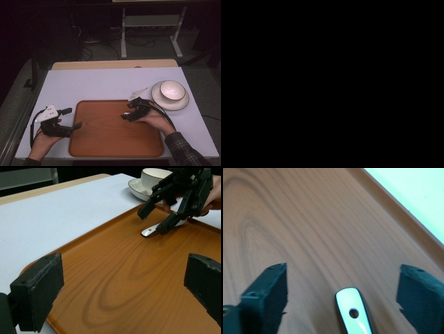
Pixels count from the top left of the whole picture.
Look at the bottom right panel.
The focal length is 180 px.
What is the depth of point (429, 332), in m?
0.071
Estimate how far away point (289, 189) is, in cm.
18.2
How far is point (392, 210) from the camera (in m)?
0.152
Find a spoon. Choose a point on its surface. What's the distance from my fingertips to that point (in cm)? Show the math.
Where the fingertips would meet: pixel (339, 272), depth ≈ 11.2 cm
Spoon: pixel (356, 322), depth ≈ 11.0 cm
Forward = object depth - fingertip depth = 11.0 - 11.2 = -0.2 cm
Right of the fingertips ≈ 1.1 cm
Down from the fingertips ≈ 3.0 cm
Total distance = √(forward² + right² + down²) = √((-0.2)² + 1.1² + 3.0²) = 3.2 cm
